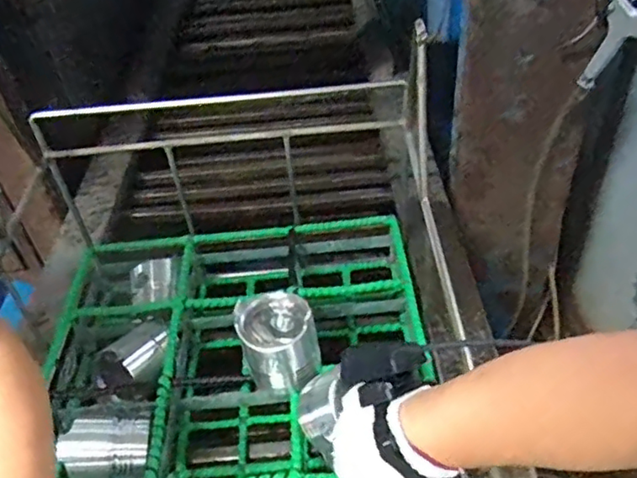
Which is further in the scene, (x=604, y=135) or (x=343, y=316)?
(x=604, y=135)

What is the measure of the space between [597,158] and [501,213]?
341 millimetres

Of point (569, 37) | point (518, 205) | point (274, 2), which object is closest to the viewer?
point (569, 37)

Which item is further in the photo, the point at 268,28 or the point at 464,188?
the point at 268,28

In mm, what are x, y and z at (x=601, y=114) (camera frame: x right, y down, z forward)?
(569, -251, 1191)

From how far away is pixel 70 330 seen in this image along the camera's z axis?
810 mm

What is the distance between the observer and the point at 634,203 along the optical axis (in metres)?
1.208

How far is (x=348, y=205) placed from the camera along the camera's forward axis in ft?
3.512

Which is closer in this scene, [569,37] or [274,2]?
[569,37]

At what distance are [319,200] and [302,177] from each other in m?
0.069

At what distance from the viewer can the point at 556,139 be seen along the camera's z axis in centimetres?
96.7

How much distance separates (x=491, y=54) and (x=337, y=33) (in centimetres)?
93.8

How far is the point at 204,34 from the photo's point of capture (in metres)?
1.822

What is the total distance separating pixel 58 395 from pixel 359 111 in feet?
2.721

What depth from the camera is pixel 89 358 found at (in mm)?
788

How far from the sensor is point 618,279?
4.260 feet

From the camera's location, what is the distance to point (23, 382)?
19.06 inches

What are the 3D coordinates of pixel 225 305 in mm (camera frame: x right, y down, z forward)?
(-127, 90, 802)

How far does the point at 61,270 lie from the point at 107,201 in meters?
0.185

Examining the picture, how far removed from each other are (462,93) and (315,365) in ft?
1.781

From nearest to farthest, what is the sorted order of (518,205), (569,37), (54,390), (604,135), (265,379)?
(265,379)
(54,390)
(569,37)
(518,205)
(604,135)

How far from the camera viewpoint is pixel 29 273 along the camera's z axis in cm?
112.7

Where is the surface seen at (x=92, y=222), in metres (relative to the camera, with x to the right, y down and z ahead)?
(-0.401, -0.029, 1.051)
